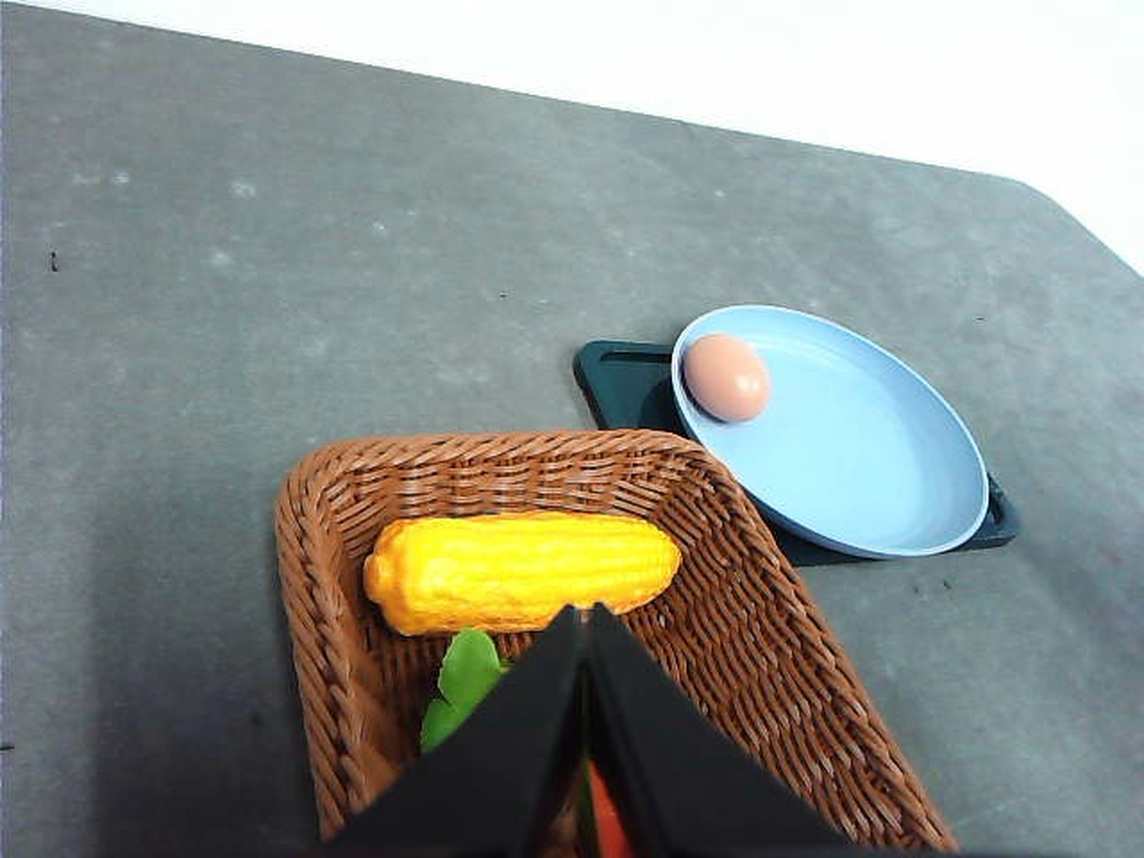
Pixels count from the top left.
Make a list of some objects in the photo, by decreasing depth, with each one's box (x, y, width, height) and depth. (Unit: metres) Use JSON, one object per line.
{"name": "light blue plate", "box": [672, 306, 316, 252], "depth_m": 0.522}
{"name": "dark green tray", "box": [574, 341, 445, 226], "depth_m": 0.495}
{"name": "pink egg", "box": [683, 334, 87, 88], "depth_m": 0.470}
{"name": "brown wicker basket", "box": [275, 431, 680, 418], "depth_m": 0.344}
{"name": "yellow toy corn", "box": [365, 511, 316, 124], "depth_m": 0.299}

